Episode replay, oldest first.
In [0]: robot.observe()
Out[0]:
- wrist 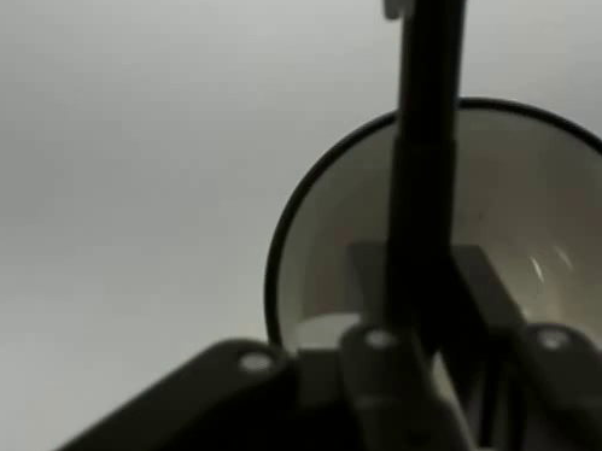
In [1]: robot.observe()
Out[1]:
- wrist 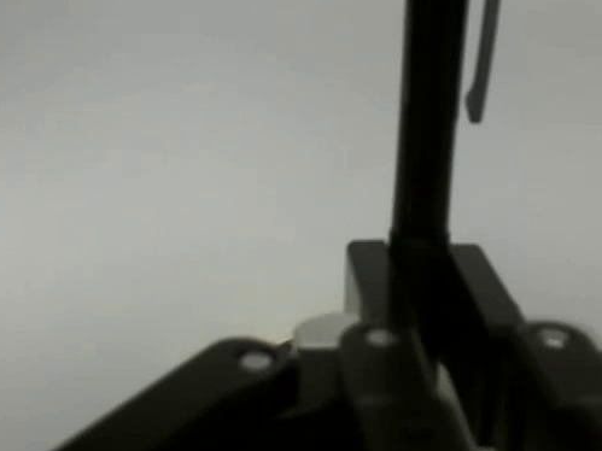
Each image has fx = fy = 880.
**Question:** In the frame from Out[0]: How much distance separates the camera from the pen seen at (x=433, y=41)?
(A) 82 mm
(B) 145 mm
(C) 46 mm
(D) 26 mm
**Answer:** B

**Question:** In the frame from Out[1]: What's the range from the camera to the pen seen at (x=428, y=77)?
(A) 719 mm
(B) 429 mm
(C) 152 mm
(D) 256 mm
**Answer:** C

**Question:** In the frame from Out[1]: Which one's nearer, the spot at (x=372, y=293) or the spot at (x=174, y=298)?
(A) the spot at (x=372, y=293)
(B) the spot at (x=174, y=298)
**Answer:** A

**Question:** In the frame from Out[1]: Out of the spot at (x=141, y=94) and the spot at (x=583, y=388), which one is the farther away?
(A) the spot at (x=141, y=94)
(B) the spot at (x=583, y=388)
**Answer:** A

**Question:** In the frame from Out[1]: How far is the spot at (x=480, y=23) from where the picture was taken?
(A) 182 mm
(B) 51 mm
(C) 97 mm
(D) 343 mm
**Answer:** D

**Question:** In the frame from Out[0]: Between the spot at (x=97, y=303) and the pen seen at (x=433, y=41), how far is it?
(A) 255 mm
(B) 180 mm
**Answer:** B

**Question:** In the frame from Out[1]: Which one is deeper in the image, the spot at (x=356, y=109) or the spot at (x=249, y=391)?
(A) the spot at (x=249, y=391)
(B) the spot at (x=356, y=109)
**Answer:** B

